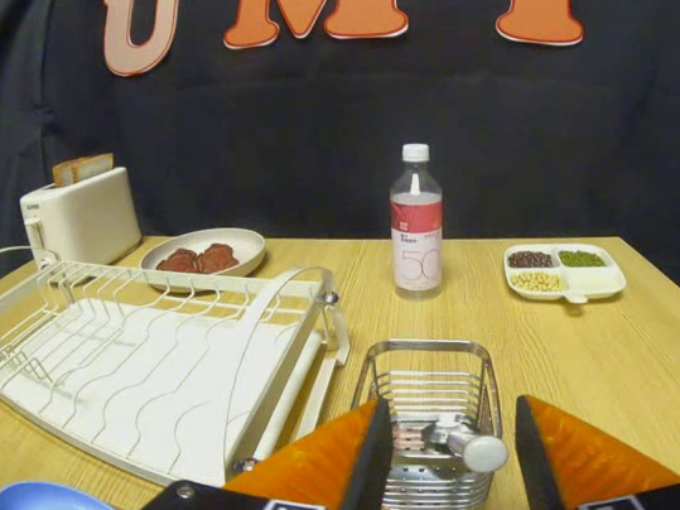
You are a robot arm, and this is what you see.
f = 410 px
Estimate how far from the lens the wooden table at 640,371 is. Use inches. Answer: 11.6
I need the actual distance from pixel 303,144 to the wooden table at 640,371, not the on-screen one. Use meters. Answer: 0.635
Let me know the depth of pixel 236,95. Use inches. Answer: 27.4
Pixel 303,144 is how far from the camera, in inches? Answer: 27.7
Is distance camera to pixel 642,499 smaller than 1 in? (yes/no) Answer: no
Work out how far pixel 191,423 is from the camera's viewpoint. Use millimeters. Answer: 296
